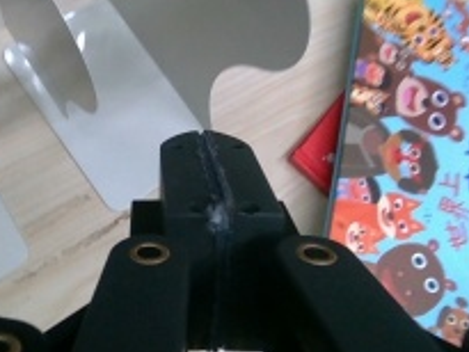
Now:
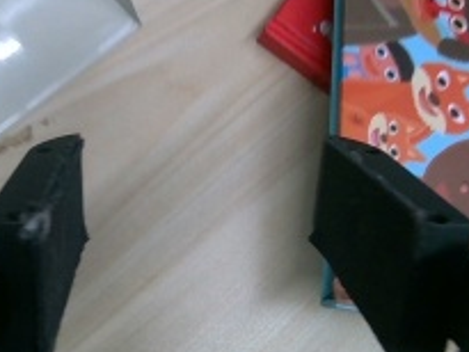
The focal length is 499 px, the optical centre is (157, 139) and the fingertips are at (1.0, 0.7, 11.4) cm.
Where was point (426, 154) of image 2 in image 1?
[380, 250]
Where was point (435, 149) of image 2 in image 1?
[386, 247]
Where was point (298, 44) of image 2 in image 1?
[312, 166]
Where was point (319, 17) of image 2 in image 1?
[327, 150]
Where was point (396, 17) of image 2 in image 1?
[375, 161]
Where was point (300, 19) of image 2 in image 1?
[316, 150]
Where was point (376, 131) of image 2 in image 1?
[351, 233]
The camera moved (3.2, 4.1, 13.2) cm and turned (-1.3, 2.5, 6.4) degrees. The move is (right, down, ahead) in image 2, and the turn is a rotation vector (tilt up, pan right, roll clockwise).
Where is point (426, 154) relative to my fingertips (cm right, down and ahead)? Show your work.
Same point in image 1: (380, 250)
Lens distortion: small
With the camera's turn undone = (380, 250) rotated by (1.3, -2.5, -6.4) degrees = (364, 213)
Disparity in x = 364 - 426 = -62 px
Pixels from centre = 364 - 157 = 207 px
Depth = (focal length * move right - pixels from centre * move ahead) / disparity = (499 * 3.2 - 207 * 13.2) / (-62) = (1596.8 - 2732.4) / (-62) = -1135.6 / (-62) = 18.3 cm
Right of the camera = (x - centre x) * depth / focal length = (426 - 157) * 18.3 / 499 = 9.9 cm
Down from the camera = (y - centre y) * depth / focal length = (154 - 139) * 18.3 / 499 = 0.6 cm
Offset = (right, down, depth) - fingertips = (9.9, 0.6, 18.3) - (1.0, 0.7, 11.4) = (8.9, -0.1, 6.9) cm
Between the fingers? no
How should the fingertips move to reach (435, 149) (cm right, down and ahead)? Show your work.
Same point in image 1: (386, 247)
Lens distortion: small
With the camera's turn undone = (386, 247) rotated by (1.3, -2.5, -6.4) degrees = (369, 209)
Disparity in x = 369 - 435 = -66 px
Pixels from centre = 369 - 157 = 212 px
Depth = (focal length * move right - pixels from centre * move ahead) / disparity = (499 * 3.2 - 212 * 13.2) / (-66) = (1596.8 - 2798.4) / (-66) = -1201.6 / (-66) = 18.2 cm
Right of the camera = (x - centre x) * depth / focal length = (435 - 157) * 18.2 / 499 = 10.1 cm
Down from the camera = (y - centre y) * depth / focal length = (149 - 139) * 18.2 / 499 = 0.4 cm
Offset = (right, down, depth) - fingertips = (10.1, 0.4, 18.2) - (1.0, 0.7, 11.4) = (9.1, -0.3, 6.8) cm
Between the fingers? no
